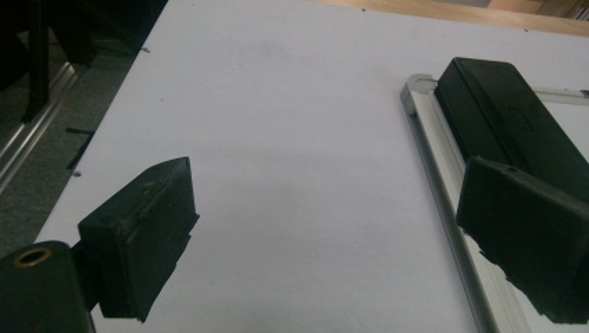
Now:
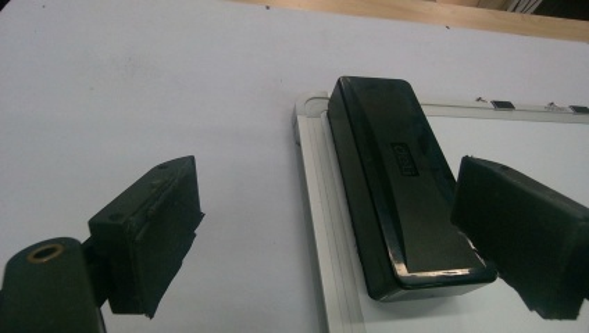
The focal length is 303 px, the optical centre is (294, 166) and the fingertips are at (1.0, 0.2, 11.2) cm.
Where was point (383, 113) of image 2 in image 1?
[495, 85]
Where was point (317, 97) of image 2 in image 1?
[424, 79]
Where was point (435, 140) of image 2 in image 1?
[545, 109]
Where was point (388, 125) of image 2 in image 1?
[501, 94]
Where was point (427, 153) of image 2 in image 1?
[539, 117]
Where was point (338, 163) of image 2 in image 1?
[450, 128]
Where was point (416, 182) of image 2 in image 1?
[535, 136]
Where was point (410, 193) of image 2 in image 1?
[531, 143]
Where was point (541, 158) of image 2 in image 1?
out of view
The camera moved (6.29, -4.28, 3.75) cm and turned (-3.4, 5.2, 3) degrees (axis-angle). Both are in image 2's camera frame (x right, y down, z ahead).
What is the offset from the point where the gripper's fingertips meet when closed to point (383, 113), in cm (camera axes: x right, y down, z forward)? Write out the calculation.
Match in image 1: (495, 85)
Lens distortion: small
Corrected for the turn = (495, 85) rotated by (3.4, -5.2, -3) degrees = (456, 61)
Disparity in x = 456 − 383 = 73 px
Pixels from centre = 456 − 294 = 162 px
Depth = (focal length × move right − pixels from centre × move ahead) / disparity = (303 × 6.29 − 162 × 3.75) / 73 = (1905.87 − 607.5) / 73 = 1298.37 / 73 = 17.8 cm
Right of the camera = (x − centre x) × depth / focal length = (383 − 294) × 17.8 / 303 = 5.2 cm
Down from the camera = (y − centre y) × depth / focal length = (113 − 166) × 17.8 / 303 = -3.1 cm
From the fingertips = (right, down, depth) − fingertips = (5.2, -3.1, 17.8) − (1.0, 0.2, 11.2) = (4.2, -3.3, 6.6) cm
Is that point where the fingertips would close? no
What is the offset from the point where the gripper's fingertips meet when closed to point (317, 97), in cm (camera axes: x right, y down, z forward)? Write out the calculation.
Match in image 1: (424, 79)
Lens distortion: small
Corrected for the turn = (424, 79) rotated by (3.4, -5.2, -3) degrees = (390, 57)
Disparity in x = 390 − 317 = 73 px
Pixels from centre = 390 − 294 = 96 px
Depth = (focal length × move right − pixels from centre × move ahead) / disparity = (303 × 6.29 − 96 × 3.75) / 73 = (1905.87 − 360) / 73 = 1545.87 / 73 = 21.2 cm
Right of the camera = (x − centre x) × depth / focal length = (317 − 294) × 21.2 / 303 = 1.6 cm
Down from the camera = (y − centre y) × depth / focal length = (97 − 166) × 21.2 / 303 = -4.8 cm
From the fingertips = (right, down, depth) − fingertips = (1.6, -4.8, 21.2) − (1.0, 0.2, 11.2) = (0.6, -5.0, 10.0) cm
Is that point where the fingertips would close? no
